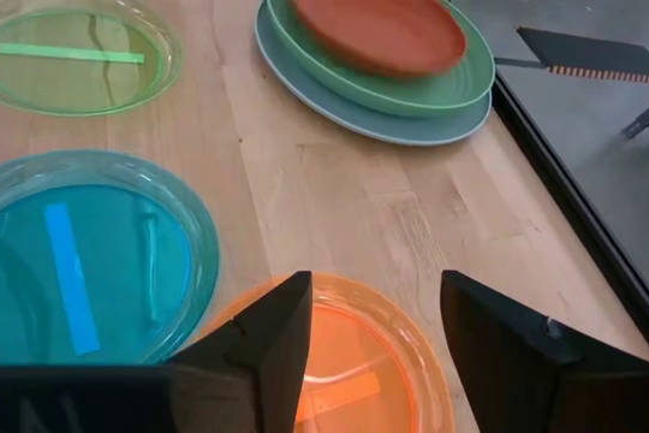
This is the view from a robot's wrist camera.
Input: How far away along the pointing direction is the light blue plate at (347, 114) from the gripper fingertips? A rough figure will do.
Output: 10 in
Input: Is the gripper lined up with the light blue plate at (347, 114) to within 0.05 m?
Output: yes
